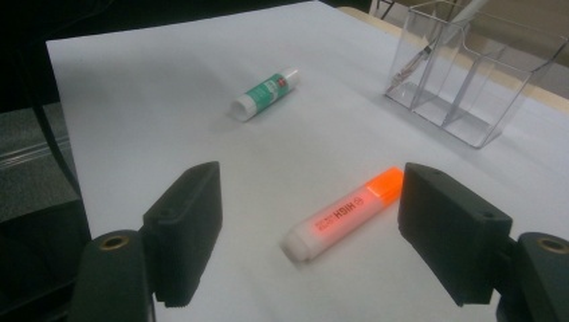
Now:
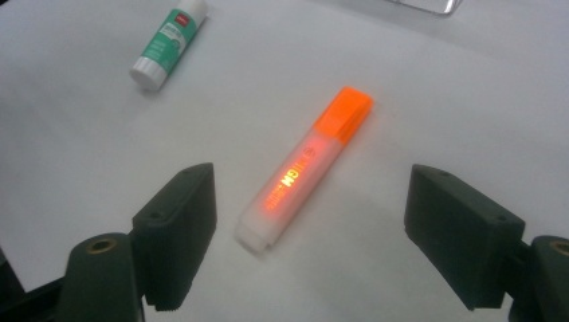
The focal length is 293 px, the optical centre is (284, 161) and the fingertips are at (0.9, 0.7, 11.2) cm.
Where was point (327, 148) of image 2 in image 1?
[373, 203]
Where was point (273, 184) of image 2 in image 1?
[326, 212]
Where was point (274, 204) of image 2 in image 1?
[323, 227]
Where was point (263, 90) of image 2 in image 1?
[327, 150]
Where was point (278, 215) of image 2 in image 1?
[324, 236]
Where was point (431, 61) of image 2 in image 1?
[460, 173]
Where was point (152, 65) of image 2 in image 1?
[250, 102]
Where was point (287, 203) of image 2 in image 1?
[333, 230]
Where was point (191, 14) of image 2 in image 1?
[288, 81]
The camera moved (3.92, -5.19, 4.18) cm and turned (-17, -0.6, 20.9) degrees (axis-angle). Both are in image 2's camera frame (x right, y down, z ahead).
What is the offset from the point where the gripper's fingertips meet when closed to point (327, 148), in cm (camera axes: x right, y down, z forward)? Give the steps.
Same point in image 1: (373, 203)
Lens distortion: small
Without the rotation = (373, 203) rotated by (17, 0.6, -20.9) degrees = (371, 81)
Disparity in y = 81 - 148 = -67 px
Pixels from centre = 81 - 161 = -80 px
Depth = (focal length * move down - pixels from centre * move ahead) / disparity = (293 * (-5.19) - (-80) * 4.18) / (-67) = (-1520.67 - (-334.4)) / (-67) = -1186.27 / (-67) = 17.7 cm
Right of the camera = (x - centre x) * depth / focal length = (327 - 284) * 17.7 / 293 = 2.6 cm
Down from the camera = (y - centre y) * depth / focal length = (148 - 161) * 17.7 / 293 = -0.8 cm
From the fingertips = (right, down, depth) - fingertips = (2.6, -0.8, 17.7) - (0.9, 0.7, 11.2) = (1.7, -1.5, 6.5) cm
Is that point where the fingertips would close? no
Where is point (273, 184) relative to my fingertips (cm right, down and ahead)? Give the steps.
Same point in image 1: (326, 212)
Lens distortion: small
Without the rotation = (326, 212) rotated by (17, 0.6, -20.9) degrees = (329, 107)
Disparity in y = 107 - 184 = -77 px
Pixels from centre = 107 - 161 = -54 px
Depth = (focal length * move down - pixels from centre * move ahead) / disparity = (293 * (-5.19) - (-54) * 4.18) / (-77) = (-1520.67 - (-225.72)) / (-77) = -1294.95 / (-77) = 16.8 cm
Right of the camera = (x - centre x) * depth / focal length = (273 - 284) * 16.8 / 293 = -0.6 cm
Down from the camera = (y - centre y) * depth / focal length = (184 - 161) * 16.8 / 293 = 1.3 cm
From the fingertips = (right, down, depth) - fingertips = (-0.6, 1.3, 16.8) - (0.9, 0.7, 11.2) = (-1.5, 0.6, 5.6) cm
Is that point where the fingertips would close? no
